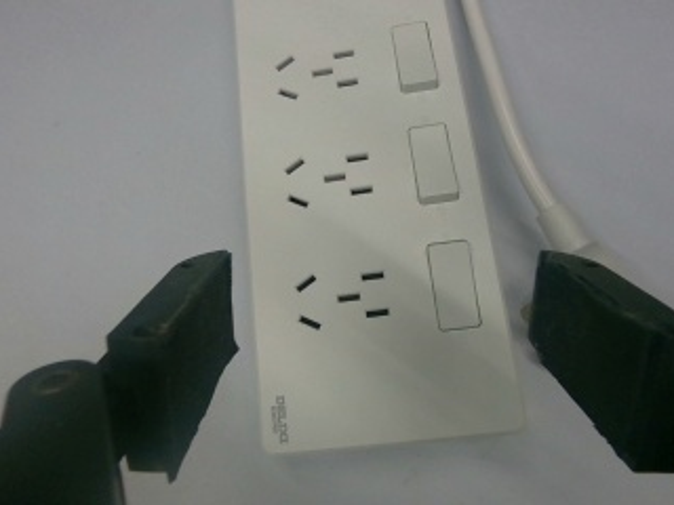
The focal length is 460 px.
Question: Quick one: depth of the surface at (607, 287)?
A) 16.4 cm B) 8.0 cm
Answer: B

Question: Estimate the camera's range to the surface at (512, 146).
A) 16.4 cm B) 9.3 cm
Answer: A

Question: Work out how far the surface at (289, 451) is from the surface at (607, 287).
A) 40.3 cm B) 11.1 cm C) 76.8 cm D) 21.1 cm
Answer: B

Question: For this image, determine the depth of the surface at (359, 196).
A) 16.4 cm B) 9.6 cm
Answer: A

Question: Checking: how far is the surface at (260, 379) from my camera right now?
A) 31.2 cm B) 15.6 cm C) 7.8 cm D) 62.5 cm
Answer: B

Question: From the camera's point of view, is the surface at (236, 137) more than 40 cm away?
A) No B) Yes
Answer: A

